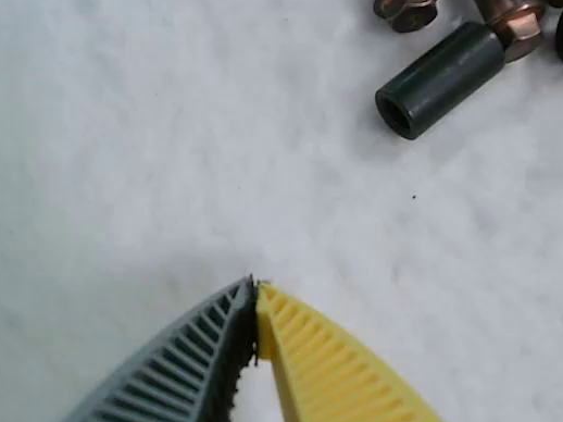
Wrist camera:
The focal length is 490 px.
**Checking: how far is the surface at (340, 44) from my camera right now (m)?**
0.182

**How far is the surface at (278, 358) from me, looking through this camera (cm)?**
10.9

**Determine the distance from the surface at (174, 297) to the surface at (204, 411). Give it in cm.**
7.8

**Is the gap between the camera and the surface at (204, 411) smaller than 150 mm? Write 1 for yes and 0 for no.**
1

